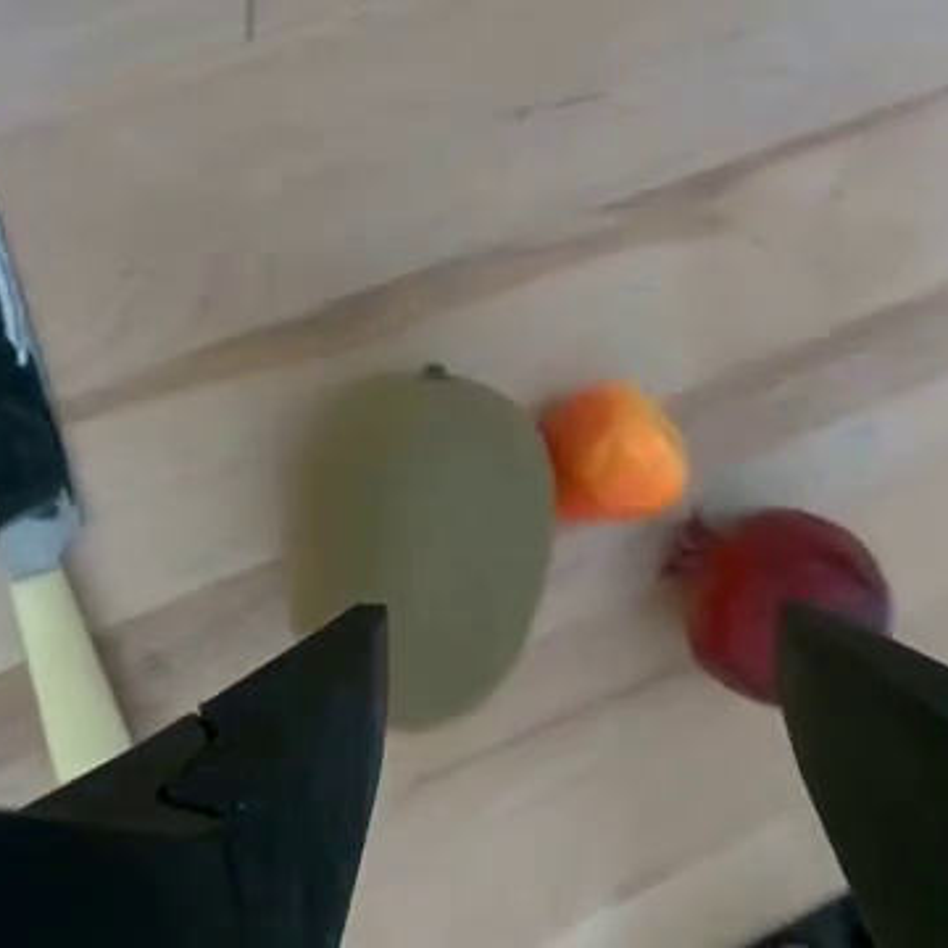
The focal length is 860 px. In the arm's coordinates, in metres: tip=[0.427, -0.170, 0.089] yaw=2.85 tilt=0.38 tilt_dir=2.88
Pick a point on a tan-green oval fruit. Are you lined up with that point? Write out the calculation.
Tan-green oval fruit: at (420, 530)
Where the gripper would land: (465, 517)
Offset right in the image: about -0.008 m
Offset up in the image: about -0.001 m
Image right, in the arm's axes = (cos(yaw), sin(yaw)) = (cos(2.85), sin(2.85)) = (-0.958, 0.287)
Image up, in the arm's axes = (-sin(yaw), cos(yaw)) = (-0.287, -0.958)
Move = offset right * image right + offset up * image up = -0.008 * (-0.958, 0.287) + (-0.001) * (-0.287, -0.958) = (0.008, -0.001) m
New position = tip + move = (0.427, -0.170) + (0.008, -0.001) = (0.435, -0.171) m
Length of the move = sqrt(0.008^2 + (-0.001)^2) = 0.008 m
Lined up (within 0.02 m)? 0.008 < 0.02, so yes
